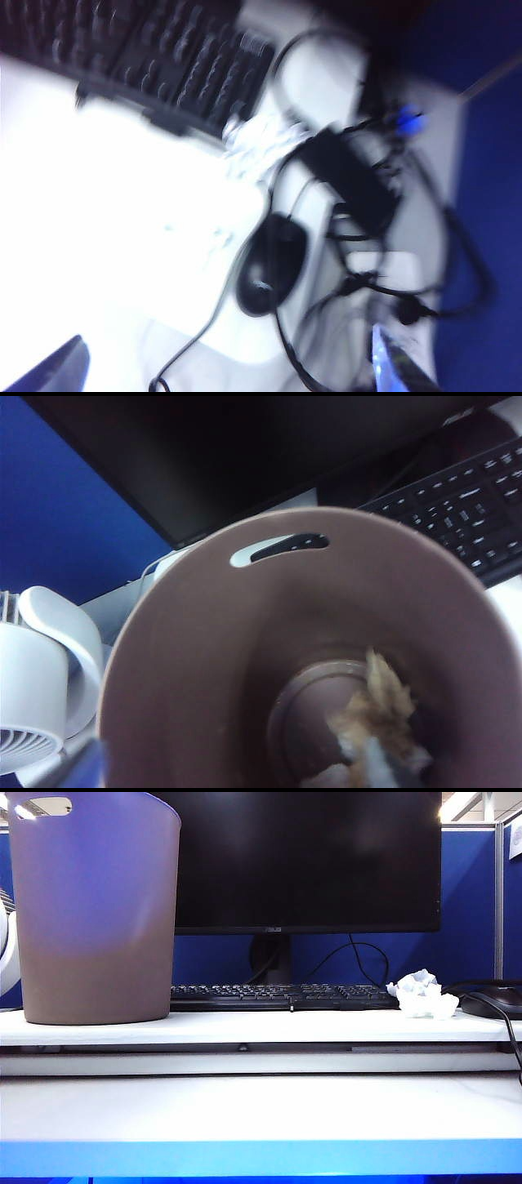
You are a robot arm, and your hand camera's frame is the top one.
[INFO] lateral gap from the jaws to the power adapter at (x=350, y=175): 10.2 centimeters right
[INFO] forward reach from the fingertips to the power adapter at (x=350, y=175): 32.4 centimeters
